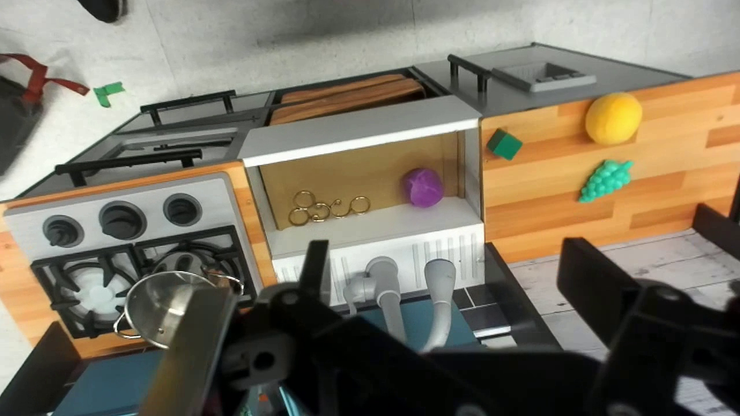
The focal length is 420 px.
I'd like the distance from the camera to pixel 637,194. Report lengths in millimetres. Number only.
638
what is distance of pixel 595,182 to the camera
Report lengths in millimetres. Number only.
607
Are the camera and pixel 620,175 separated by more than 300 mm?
Yes
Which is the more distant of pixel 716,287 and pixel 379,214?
pixel 379,214
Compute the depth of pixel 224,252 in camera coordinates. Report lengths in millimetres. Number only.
609
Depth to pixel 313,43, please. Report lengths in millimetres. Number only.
1066
